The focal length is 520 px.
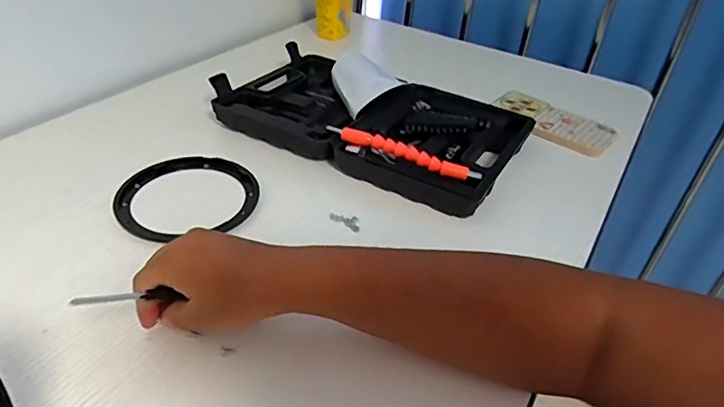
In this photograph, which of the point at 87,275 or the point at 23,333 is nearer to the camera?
the point at 23,333

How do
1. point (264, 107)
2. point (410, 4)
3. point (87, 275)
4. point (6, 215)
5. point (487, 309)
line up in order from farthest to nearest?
point (410, 4) > point (264, 107) > point (6, 215) > point (87, 275) > point (487, 309)

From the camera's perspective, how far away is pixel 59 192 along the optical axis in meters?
0.521

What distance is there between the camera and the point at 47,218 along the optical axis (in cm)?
49.0

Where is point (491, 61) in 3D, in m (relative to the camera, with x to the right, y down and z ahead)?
(0.243, -0.266, 0.969)

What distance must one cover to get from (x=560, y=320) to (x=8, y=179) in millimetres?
544

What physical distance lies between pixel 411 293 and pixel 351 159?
0.246 m

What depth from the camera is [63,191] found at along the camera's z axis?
1.708ft

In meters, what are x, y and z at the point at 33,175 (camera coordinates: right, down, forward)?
(-0.348, -0.029, 0.548)

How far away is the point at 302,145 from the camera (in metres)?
0.575

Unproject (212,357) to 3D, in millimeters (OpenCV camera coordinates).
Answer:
(-106, 109, 366)

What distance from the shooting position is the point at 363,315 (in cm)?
34.4

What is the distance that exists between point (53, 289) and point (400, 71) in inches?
36.30

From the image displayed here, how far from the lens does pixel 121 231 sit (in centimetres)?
46.8

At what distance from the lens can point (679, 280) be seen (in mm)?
1036

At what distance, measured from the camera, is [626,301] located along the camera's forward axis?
327mm

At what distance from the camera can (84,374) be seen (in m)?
0.350

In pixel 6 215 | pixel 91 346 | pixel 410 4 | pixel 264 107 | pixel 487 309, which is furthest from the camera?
pixel 410 4

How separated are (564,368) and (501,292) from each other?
6.2cm

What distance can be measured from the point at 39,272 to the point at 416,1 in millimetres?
949

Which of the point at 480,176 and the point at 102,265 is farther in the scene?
the point at 480,176

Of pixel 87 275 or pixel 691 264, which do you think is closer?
pixel 87 275

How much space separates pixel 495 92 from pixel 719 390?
85.4 cm
